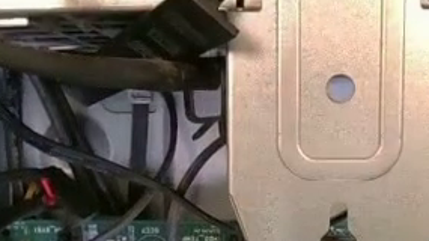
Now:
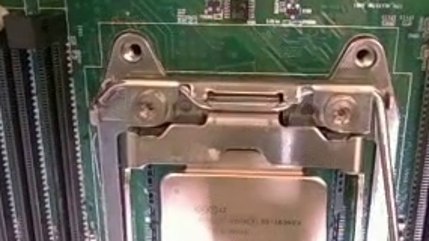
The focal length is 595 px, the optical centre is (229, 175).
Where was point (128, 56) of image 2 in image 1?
out of view
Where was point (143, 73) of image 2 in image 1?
out of view
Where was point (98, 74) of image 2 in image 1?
out of view
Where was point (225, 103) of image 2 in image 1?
out of view
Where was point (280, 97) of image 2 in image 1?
out of view
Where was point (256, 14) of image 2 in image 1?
out of view
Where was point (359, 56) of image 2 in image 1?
out of view
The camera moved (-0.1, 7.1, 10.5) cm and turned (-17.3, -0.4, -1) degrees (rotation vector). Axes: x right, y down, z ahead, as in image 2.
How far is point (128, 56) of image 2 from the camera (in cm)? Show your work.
Same point in image 1: out of view, so can't triangulate
Depth ≈ 14.5 cm
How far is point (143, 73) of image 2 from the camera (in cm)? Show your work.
Same point in image 1: out of view, so can't triangulate
Depth ≈ 14.6 cm
